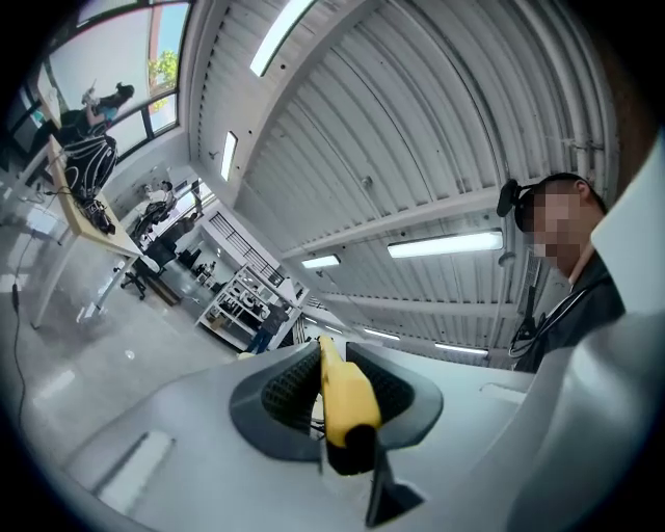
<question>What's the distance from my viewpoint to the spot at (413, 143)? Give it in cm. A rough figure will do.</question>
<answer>115 cm.</answer>
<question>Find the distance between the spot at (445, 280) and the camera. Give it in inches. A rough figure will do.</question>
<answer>Around 84 in.</answer>
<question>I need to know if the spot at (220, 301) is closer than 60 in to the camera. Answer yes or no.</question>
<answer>No.</answer>
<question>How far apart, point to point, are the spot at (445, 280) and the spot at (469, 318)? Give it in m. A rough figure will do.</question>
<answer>~1.25 m</answer>
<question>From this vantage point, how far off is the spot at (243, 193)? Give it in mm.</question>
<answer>The depth is 3271 mm.</answer>
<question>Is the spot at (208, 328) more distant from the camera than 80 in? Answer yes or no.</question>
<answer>Yes.</answer>
